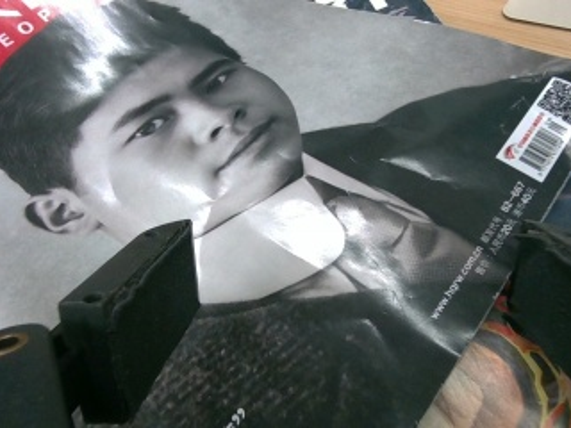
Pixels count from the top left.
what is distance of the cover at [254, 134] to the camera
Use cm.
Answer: Roughly 12.4 centimetres from the viewpoint.
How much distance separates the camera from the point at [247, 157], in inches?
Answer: The point at [247, 157] sits about 4.6 inches away.
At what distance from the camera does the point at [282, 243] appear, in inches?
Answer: About 3.7 inches from the camera.
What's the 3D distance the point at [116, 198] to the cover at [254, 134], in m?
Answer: They're about 0.047 metres apart.
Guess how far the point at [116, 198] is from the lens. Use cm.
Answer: It's roughly 12.4 centimetres from the lens.
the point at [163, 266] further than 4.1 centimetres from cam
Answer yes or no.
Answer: yes
